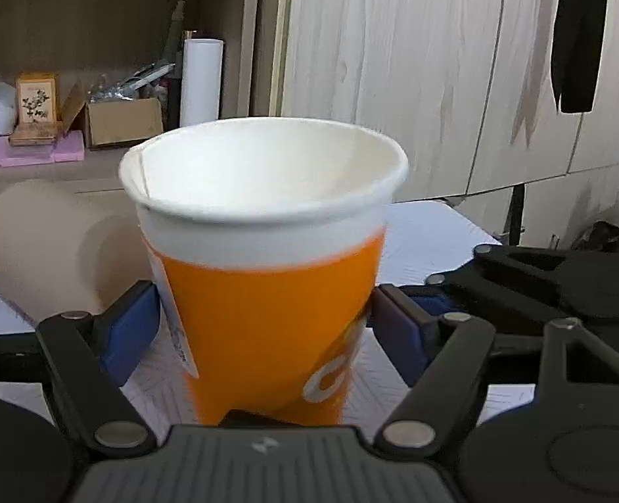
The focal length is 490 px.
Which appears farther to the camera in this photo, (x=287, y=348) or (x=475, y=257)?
(x=475, y=257)

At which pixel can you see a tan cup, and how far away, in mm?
(52, 245), 218 mm

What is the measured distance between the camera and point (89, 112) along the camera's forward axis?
2.171 feet

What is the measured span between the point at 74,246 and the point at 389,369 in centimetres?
18.3

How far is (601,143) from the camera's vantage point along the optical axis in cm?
106.9

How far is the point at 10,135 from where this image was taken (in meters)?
0.632

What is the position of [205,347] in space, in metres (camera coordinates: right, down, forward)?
(-0.029, 0.028, 0.138)

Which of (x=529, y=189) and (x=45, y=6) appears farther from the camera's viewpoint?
(x=529, y=189)

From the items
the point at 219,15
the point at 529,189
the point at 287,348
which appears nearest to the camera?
the point at 287,348

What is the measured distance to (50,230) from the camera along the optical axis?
0.733 ft

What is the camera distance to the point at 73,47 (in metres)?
0.745

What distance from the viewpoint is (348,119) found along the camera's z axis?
66.7 centimetres

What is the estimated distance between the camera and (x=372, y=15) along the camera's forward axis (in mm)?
599

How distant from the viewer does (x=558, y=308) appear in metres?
0.154

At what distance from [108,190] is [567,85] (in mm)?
742

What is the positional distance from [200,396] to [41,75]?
0.743 m

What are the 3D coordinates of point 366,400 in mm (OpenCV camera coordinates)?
(32, 80, 254)

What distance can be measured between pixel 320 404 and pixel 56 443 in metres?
0.107

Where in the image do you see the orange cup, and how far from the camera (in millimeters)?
(275, 298), 124 millimeters
